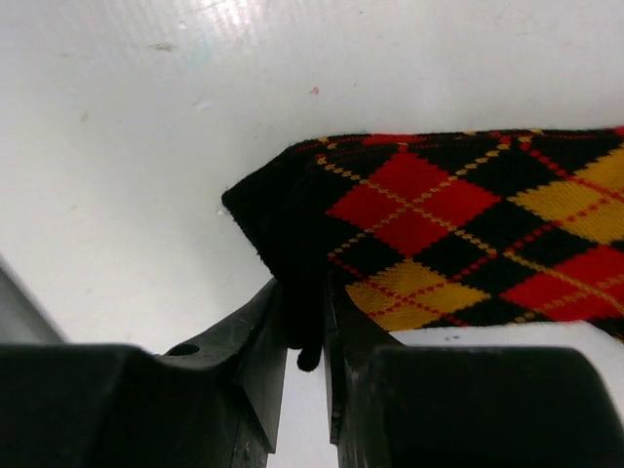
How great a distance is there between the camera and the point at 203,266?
0.160m

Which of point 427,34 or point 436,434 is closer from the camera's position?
point 436,434

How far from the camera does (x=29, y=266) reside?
16.9 centimetres

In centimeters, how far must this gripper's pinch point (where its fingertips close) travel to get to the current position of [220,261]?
3.7

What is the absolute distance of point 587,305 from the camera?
14.2 cm

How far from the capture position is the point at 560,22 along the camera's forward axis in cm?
10.8

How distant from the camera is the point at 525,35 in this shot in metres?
0.110

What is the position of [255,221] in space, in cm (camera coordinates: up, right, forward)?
(0.4, -2.2, 13.5)

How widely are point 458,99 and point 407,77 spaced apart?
18mm

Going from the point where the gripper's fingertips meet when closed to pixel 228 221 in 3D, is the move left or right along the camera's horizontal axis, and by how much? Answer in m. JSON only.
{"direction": "left", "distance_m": 0.030}

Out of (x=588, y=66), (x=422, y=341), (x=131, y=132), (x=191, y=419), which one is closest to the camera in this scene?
(x=191, y=419)

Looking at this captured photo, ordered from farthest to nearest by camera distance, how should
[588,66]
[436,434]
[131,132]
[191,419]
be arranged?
[131,132], [588,66], [191,419], [436,434]

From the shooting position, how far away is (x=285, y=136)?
13.1 cm

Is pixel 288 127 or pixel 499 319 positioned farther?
pixel 499 319

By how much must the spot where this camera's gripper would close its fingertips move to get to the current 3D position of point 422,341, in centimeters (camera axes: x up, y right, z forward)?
(-3.0, 5.0, 1.9)

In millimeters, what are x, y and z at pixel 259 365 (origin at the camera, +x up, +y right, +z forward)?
(-33, -15, 95)

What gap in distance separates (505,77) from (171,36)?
0.342 ft

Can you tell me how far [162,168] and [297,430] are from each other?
0.153 meters

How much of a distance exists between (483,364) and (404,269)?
4.38 inches

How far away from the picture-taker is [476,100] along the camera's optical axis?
120 mm

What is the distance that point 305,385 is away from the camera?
0.188 metres

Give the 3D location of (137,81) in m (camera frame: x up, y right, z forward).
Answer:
(0.050, -0.061, 0.127)

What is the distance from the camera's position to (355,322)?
0.094m

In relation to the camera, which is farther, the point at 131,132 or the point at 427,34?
the point at 131,132

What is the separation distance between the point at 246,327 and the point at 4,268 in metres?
0.149

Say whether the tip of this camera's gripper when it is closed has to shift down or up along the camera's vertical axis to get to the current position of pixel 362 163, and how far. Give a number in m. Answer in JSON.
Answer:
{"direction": "up", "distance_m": 0.041}

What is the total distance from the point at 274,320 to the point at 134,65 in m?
0.094
